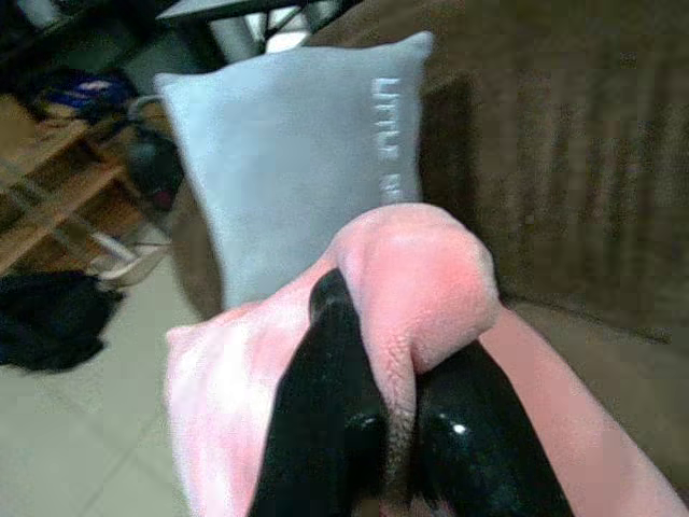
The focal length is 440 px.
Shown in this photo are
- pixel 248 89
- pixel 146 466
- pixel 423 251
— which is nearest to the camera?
pixel 423 251

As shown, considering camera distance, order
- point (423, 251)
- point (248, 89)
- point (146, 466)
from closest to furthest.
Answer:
point (423, 251), point (248, 89), point (146, 466)

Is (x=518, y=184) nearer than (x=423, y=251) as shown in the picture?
No

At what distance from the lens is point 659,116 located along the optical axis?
1.212ft

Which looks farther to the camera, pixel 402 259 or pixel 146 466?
pixel 146 466

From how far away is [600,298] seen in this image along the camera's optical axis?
483mm

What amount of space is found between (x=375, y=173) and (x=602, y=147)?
0.703 ft

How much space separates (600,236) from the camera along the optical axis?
1.442 ft

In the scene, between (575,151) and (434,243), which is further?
(575,151)

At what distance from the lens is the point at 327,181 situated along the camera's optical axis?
392 mm

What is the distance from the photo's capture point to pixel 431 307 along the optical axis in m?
0.060

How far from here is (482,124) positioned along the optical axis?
1.494 ft

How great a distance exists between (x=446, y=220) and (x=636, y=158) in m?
0.409

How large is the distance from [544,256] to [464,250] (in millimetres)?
472

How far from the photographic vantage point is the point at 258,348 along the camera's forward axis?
0.124 metres

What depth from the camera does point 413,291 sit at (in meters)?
0.060

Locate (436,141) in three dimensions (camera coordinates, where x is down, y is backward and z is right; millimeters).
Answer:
(-127, -481, 101)

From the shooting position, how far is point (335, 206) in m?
0.397

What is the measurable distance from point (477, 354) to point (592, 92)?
421mm

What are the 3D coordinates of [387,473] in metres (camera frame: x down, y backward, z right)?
(0.030, -0.060, 0.006)

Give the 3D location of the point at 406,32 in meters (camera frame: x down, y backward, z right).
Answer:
(-0.242, -0.468, 0.066)

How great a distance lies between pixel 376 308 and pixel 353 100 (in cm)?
35.4

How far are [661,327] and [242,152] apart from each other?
1.520 ft
